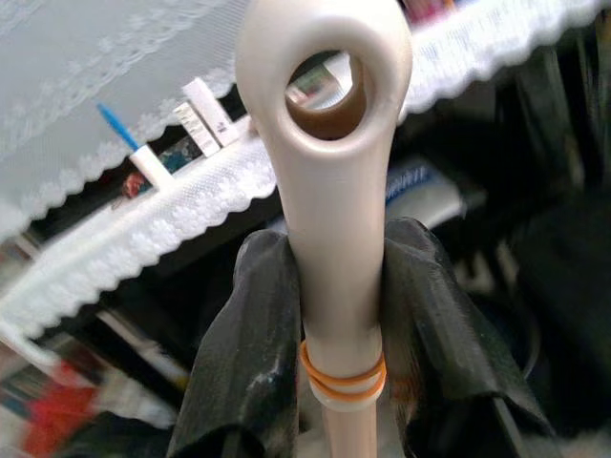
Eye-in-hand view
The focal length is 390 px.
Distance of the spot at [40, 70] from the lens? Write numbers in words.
thirty-five inches
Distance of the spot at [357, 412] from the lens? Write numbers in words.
four inches
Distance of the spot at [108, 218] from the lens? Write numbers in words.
thirty-four inches
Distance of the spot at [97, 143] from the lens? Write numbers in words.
thirty-eight inches
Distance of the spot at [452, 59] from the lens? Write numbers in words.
twenty-six inches
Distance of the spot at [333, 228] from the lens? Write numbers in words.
three inches
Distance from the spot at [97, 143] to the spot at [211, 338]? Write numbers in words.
forty-one inches
